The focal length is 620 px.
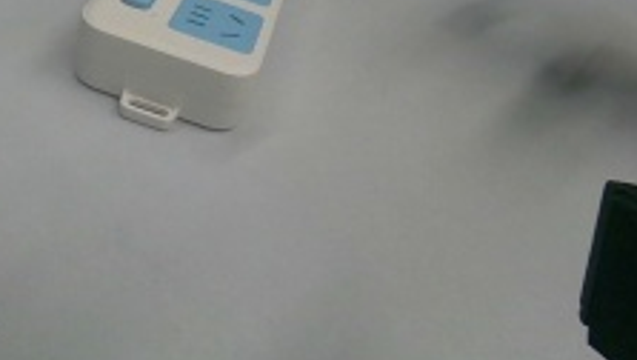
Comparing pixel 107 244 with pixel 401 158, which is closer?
pixel 107 244

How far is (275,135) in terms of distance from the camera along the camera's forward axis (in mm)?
254

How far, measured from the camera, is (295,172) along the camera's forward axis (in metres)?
0.24

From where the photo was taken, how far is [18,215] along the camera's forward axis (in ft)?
0.59

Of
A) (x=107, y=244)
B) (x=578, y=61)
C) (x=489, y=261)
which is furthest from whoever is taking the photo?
(x=578, y=61)

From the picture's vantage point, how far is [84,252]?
7.11 inches

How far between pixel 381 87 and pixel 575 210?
102mm

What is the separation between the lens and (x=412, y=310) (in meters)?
0.21

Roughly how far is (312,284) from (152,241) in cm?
5.4

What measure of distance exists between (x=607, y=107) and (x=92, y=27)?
29.2 cm

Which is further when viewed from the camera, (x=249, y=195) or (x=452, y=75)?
(x=452, y=75)

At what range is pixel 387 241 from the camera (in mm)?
233

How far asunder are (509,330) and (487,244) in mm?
39

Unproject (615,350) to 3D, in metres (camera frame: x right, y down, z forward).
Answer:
(0.036, 0.021, 0.083)

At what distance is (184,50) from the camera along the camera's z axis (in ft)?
0.73

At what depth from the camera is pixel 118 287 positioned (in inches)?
6.96

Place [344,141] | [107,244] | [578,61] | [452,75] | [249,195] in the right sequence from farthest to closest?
1. [578,61]
2. [452,75]
3. [344,141]
4. [249,195]
5. [107,244]

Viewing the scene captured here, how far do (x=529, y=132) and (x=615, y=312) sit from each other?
10.12 inches

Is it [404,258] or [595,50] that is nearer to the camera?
[404,258]

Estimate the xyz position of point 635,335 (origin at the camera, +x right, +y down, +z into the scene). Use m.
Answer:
(0.037, 0.018, 0.079)

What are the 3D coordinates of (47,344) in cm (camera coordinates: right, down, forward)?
(-7.2, 4.4, 15.7)

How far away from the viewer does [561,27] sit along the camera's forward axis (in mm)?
444

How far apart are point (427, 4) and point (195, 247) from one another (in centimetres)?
26.4
